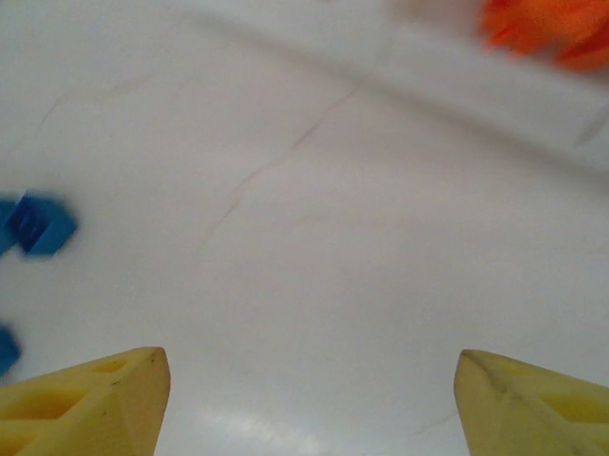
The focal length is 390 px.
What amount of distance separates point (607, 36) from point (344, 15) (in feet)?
0.350

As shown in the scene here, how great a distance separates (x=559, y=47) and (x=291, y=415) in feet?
0.731

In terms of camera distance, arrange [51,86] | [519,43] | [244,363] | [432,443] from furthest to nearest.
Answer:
[51,86]
[244,363]
[432,443]
[519,43]

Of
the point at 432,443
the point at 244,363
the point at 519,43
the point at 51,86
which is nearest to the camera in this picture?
the point at 519,43

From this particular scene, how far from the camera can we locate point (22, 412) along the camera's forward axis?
0.223 ft

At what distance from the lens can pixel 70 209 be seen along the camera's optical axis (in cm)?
27.1

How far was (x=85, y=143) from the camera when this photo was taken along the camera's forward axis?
0.270 meters

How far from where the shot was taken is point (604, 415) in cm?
6.7

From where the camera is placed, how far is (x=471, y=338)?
19.3 cm

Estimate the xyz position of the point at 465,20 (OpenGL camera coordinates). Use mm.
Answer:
(82, 105, -196)

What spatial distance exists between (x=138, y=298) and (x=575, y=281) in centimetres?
24.6

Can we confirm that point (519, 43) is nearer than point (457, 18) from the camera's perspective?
Yes

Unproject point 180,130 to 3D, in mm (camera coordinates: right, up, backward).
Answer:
(-78, 61, -248)

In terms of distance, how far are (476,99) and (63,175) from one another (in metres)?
0.267

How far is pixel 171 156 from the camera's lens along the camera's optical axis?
249mm

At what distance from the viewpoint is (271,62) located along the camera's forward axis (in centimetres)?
23.1

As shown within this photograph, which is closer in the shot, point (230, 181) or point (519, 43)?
point (519, 43)

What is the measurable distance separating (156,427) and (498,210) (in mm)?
174

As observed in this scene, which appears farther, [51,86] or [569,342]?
[51,86]

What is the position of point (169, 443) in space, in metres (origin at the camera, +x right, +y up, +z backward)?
(-0.083, -0.133, -0.241)

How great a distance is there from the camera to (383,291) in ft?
0.679

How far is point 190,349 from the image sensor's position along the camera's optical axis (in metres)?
0.239

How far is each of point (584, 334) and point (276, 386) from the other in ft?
0.517
